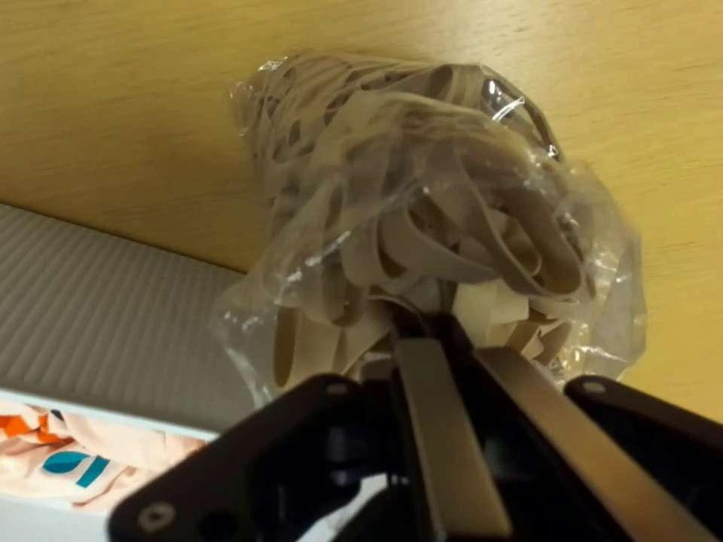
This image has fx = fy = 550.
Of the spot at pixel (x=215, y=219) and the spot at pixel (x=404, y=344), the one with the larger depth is the spot at pixel (x=215, y=219).
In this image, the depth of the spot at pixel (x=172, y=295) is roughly thirty-one centimetres.
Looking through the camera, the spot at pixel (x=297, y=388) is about twelve centimetres away.
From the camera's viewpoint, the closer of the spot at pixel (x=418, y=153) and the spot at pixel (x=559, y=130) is the spot at pixel (x=418, y=153).
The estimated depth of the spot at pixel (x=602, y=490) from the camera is eight centimetres.
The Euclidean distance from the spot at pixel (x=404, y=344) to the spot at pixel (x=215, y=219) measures twenty-four centimetres.
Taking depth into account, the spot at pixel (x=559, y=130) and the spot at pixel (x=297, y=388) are thirty centimetres apart.
